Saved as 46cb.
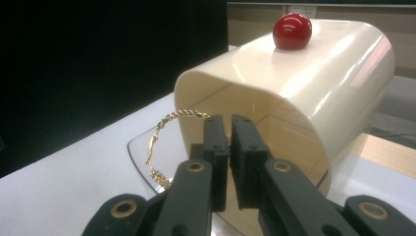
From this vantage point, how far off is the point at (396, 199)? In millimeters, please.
272
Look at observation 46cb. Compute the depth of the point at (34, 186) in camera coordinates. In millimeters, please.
353
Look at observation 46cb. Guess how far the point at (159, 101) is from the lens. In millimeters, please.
545
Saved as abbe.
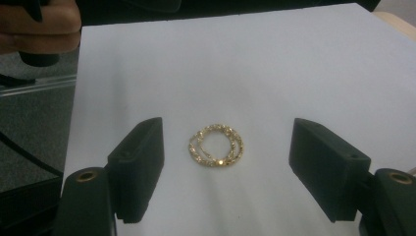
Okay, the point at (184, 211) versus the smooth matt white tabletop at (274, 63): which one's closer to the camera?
point at (184, 211)
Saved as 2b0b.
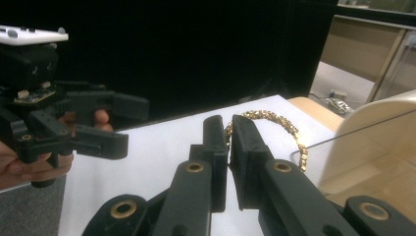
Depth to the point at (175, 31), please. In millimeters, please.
924
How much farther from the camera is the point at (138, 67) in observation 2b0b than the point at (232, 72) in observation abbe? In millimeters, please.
650
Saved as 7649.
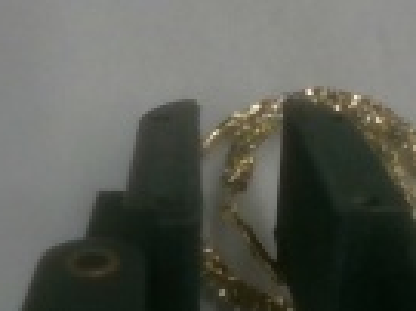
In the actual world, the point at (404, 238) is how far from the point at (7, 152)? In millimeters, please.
77
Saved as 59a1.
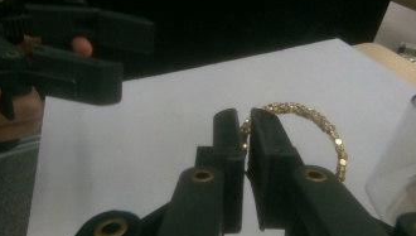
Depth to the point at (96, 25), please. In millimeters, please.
201
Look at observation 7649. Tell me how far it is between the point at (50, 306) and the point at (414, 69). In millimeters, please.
100
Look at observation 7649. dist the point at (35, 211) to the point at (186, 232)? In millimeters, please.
53
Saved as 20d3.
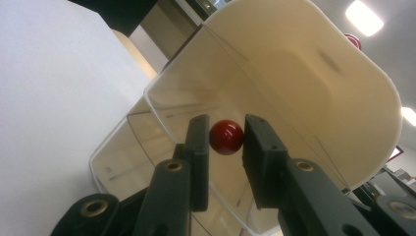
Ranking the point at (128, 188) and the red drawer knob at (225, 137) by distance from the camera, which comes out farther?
point at (128, 188)
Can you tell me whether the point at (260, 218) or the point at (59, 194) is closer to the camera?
point at (260, 218)
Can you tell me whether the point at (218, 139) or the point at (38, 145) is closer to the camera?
point at (218, 139)
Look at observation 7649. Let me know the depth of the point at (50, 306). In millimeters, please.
62
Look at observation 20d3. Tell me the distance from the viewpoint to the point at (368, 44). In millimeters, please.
2593
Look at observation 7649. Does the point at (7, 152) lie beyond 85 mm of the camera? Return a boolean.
True
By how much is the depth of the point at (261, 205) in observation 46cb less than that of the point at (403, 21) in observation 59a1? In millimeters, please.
1775
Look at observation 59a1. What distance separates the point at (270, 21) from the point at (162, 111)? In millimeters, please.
892
